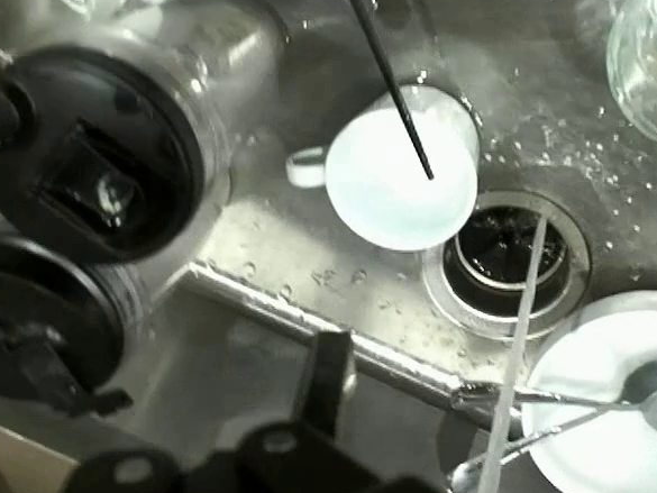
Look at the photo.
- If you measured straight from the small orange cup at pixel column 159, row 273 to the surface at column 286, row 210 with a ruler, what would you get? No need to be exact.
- Not in the image
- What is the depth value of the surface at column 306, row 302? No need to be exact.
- About 0.61 metres
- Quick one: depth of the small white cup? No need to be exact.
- About 0.47 metres
